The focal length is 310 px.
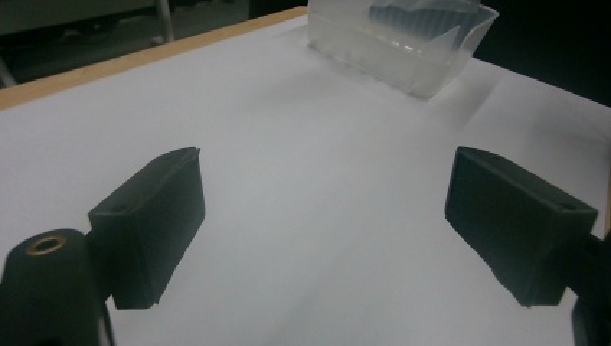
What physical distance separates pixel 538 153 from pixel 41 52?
2.13m

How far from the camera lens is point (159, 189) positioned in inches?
2.91

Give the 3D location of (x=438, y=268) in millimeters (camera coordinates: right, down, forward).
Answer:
(100, 72, 235)

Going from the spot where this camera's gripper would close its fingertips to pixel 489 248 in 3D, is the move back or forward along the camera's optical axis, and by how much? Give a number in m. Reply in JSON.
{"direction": "back", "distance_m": 0.024}

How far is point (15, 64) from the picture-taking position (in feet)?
4.91

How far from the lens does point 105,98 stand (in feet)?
1.10

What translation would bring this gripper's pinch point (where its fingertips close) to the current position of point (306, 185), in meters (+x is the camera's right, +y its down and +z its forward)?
(-0.004, 0.015, 0.172)

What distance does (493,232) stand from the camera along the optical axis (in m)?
0.08

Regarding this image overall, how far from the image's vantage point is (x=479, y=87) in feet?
1.50

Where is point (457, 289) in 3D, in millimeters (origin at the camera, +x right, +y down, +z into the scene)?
(110, 84, 225)

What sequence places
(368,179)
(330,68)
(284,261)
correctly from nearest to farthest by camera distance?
1. (284,261)
2. (368,179)
3. (330,68)

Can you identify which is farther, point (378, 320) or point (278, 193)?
point (278, 193)

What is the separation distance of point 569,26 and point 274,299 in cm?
62.2

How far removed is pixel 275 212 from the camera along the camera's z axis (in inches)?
10.01

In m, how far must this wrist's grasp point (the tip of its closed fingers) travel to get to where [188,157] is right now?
0.04

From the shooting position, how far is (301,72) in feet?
1.40

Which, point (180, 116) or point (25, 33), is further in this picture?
point (25, 33)

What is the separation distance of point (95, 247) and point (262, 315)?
0.495 ft

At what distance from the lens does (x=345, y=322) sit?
199mm

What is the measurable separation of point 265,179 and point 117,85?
222 millimetres

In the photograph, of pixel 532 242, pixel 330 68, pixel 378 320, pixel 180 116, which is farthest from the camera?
pixel 330 68

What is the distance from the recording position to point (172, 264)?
3.12 inches

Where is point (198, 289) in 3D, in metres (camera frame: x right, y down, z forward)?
(-0.070, 0.075, 0.203)

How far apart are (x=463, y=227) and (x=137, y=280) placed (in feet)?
0.29

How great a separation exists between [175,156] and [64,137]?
27.2 cm

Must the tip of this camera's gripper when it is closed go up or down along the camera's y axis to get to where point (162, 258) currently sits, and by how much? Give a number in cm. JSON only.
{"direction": "down", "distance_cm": 2.5}
